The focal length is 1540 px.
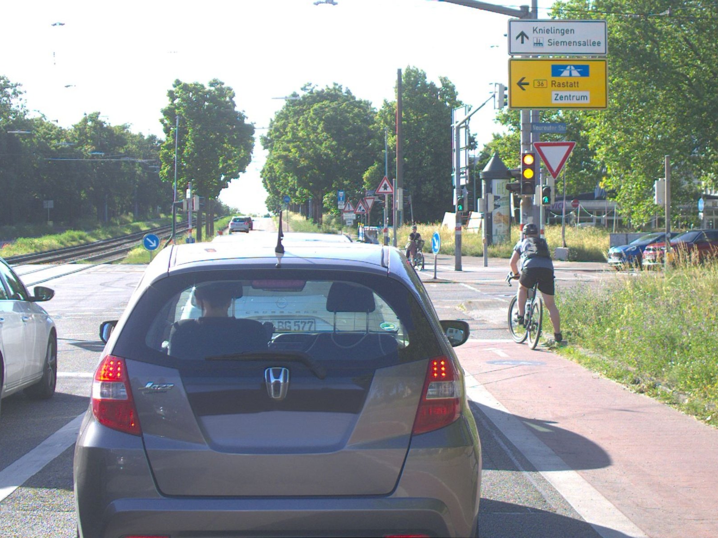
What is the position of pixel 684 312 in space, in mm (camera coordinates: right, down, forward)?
(3857, 508, 18244)

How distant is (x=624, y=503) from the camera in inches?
362

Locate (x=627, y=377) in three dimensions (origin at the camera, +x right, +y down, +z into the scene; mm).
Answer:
(2932, 1185, 16856)

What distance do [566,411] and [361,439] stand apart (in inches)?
325

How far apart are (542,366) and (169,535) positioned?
503 inches

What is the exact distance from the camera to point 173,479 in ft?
19.3

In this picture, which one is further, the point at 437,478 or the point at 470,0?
the point at 470,0

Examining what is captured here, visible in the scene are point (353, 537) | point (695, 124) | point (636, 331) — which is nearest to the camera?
point (353, 537)

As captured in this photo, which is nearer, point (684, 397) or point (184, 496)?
point (184, 496)

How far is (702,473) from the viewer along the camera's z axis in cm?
1035

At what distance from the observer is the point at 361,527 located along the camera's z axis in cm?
590

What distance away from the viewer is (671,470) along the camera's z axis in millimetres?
10392

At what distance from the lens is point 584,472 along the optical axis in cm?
1036

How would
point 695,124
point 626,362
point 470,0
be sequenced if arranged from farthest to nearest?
point 695,124, point 470,0, point 626,362

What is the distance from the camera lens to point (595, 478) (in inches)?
396

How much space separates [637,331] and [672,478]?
6.19 meters

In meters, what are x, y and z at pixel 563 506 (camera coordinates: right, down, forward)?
(1.19, 1.38, 8.99)

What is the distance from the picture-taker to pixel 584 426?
12.8 metres

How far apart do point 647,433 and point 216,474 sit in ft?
23.4

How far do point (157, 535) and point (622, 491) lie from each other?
4355mm

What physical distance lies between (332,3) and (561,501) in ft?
60.9

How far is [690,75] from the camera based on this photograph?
252 feet

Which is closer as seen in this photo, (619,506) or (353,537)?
(353,537)
